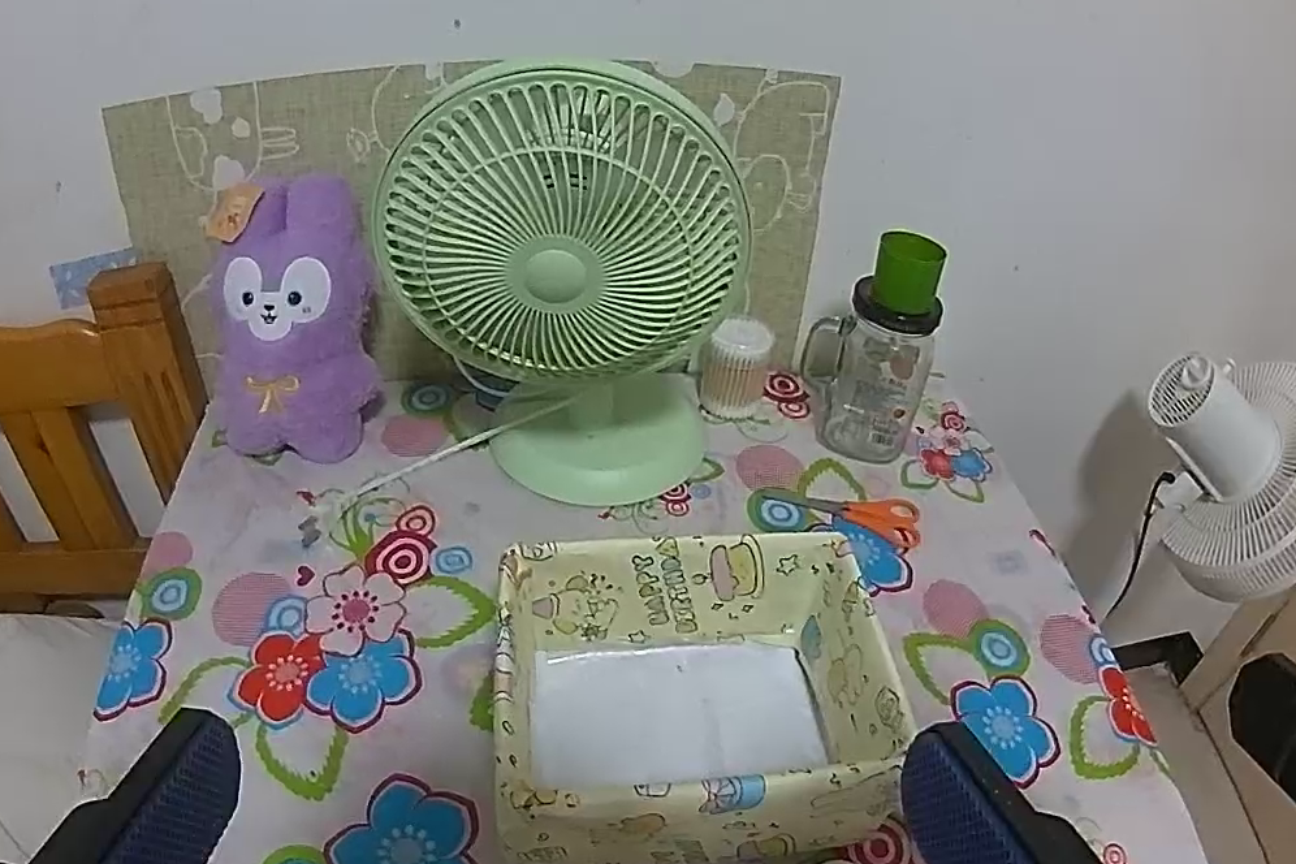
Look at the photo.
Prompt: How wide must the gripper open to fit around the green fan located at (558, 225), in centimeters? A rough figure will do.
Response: roughly 22 centimeters

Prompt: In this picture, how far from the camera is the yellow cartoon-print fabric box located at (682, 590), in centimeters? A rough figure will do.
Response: roughly 46 centimeters

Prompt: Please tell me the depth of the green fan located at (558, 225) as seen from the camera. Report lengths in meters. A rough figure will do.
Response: roughly 0.41 meters

